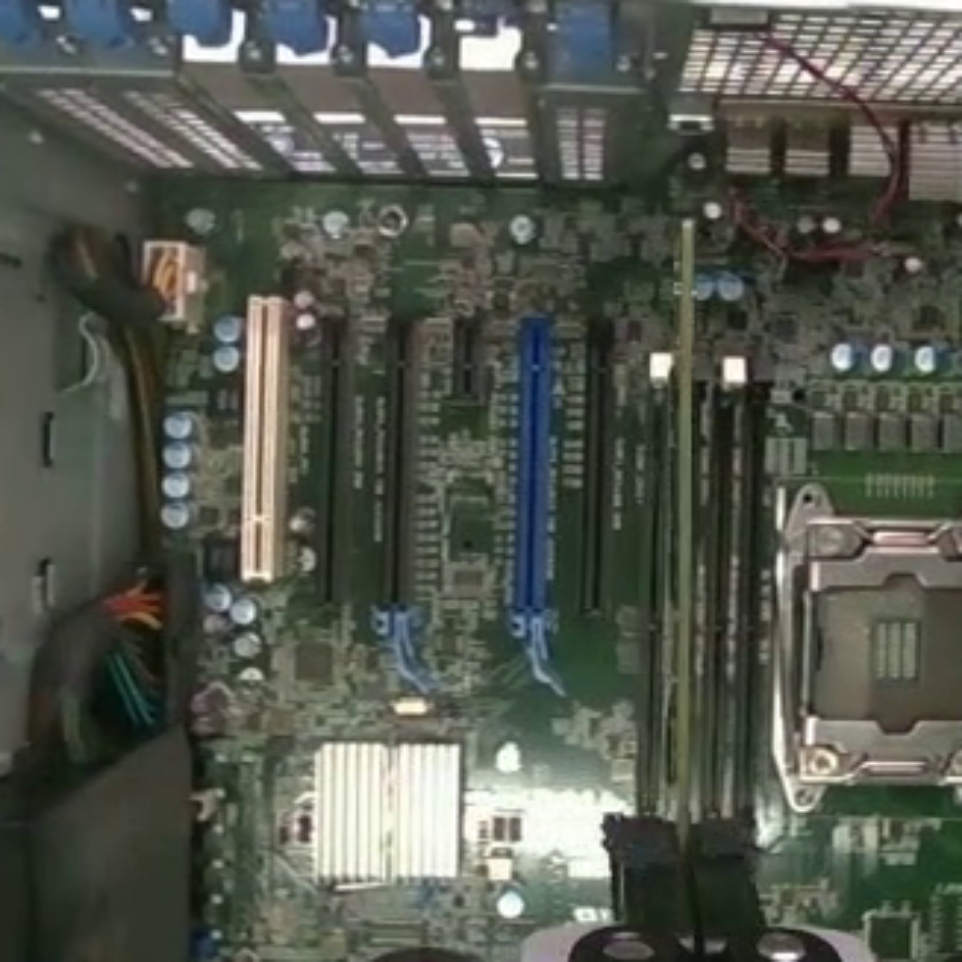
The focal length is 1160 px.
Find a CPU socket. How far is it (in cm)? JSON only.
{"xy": [898, 675], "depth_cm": 36.4}
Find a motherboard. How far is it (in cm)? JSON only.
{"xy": [551, 575], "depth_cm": 36.3}
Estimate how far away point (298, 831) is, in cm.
36.0
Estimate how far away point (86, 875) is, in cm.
26.9
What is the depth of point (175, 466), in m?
0.352
